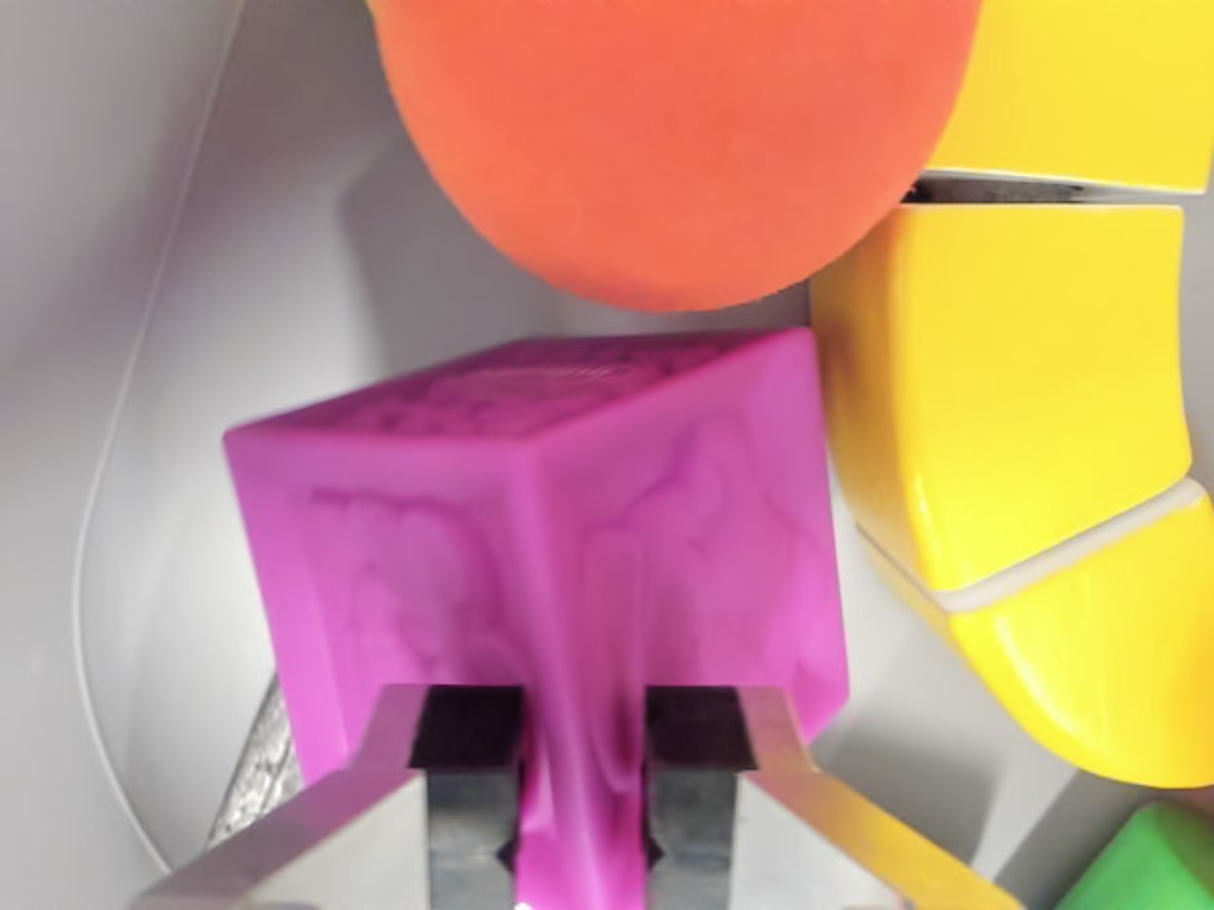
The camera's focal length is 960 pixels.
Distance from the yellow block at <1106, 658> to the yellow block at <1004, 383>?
0.045 meters
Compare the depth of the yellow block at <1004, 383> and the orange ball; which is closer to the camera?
The orange ball
